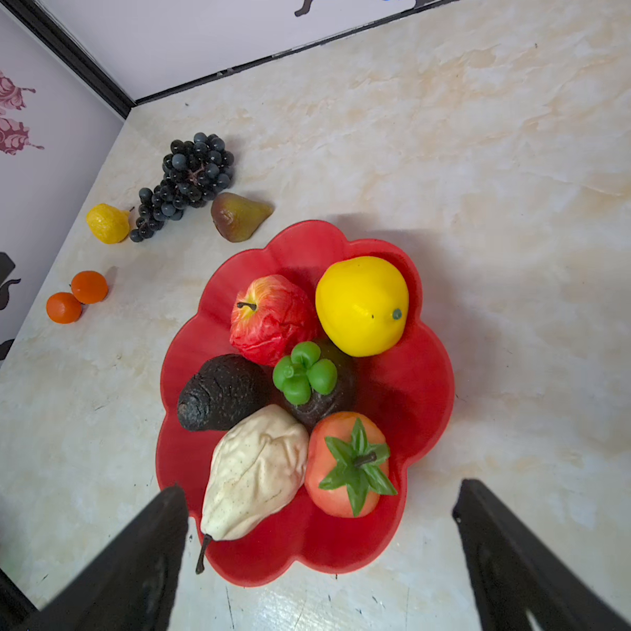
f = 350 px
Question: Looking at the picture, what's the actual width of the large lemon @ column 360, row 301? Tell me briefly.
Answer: About 0.064m, judging by the image.

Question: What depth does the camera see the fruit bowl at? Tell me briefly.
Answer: Its depth is about 0.261m.

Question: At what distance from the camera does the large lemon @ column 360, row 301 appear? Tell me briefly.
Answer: The large lemon @ column 360, row 301 sits about 0.230m away.

